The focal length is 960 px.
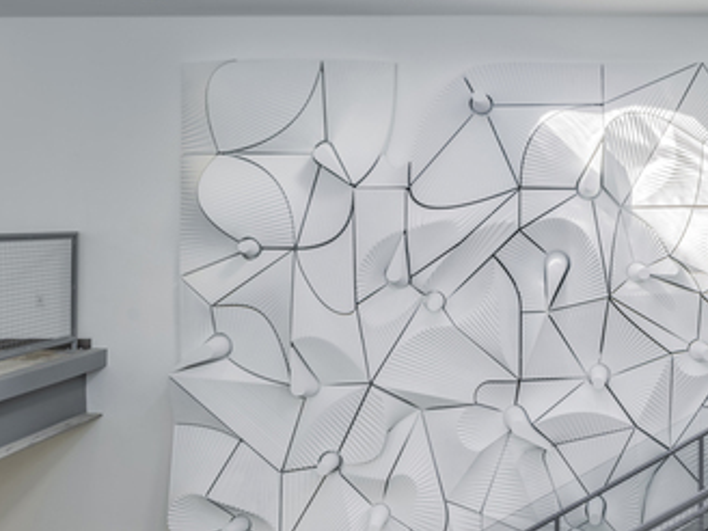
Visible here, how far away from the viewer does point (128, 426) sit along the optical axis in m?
8.11

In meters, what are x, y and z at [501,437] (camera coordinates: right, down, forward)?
(1.14, 1.33, 7.32)

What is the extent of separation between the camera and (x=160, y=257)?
8.14 m

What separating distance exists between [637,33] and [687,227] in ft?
5.23

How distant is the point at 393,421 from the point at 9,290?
292 centimetres

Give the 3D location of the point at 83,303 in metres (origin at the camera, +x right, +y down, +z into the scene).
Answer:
(-2.10, 0.33, 8.26)

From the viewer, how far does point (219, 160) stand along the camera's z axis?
7.86 m

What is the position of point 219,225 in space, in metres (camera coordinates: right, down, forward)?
(-0.99, -0.29, 7.83)

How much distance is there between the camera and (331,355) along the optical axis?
301 inches

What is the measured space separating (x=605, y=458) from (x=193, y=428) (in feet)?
10.6

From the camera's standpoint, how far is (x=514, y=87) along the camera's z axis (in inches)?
295

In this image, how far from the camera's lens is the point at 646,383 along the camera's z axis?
717cm

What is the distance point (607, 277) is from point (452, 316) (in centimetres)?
125

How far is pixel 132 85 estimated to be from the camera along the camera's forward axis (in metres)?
8.26

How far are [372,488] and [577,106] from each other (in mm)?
3385

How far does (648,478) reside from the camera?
7.06 m

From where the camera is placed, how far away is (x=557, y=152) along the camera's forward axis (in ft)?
24.3

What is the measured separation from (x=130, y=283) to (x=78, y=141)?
1.20m
